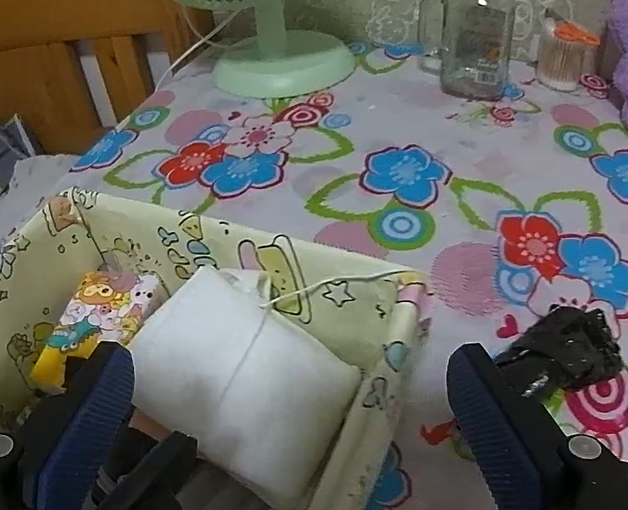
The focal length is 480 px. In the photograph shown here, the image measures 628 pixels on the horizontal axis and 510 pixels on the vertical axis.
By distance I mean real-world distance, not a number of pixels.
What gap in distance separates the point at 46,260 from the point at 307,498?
0.591ft

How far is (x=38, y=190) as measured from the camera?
1.877 feet

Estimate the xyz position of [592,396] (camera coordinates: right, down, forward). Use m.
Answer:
(0.163, 0.085, 0.235)

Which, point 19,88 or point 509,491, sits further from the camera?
point 19,88

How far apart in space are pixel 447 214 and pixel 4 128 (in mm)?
958

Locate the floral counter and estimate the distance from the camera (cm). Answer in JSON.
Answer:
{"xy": [524, 189], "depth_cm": 36.5}

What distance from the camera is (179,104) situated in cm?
51.2

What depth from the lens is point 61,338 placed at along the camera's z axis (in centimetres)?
21.3

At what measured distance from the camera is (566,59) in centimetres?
45.9

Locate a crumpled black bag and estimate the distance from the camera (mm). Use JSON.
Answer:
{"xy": [562, 351], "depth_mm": 217}

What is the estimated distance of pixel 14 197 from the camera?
574 mm

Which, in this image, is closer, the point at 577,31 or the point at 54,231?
the point at 54,231

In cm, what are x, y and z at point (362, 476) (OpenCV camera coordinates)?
(1.5, 6.8, 13.5)

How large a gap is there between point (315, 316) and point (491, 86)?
36.4 centimetres

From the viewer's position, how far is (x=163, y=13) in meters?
0.619

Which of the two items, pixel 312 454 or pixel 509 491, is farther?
pixel 312 454

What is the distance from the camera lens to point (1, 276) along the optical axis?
203 millimetres

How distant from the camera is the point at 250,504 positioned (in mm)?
185

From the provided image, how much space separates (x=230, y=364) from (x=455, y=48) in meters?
0.403
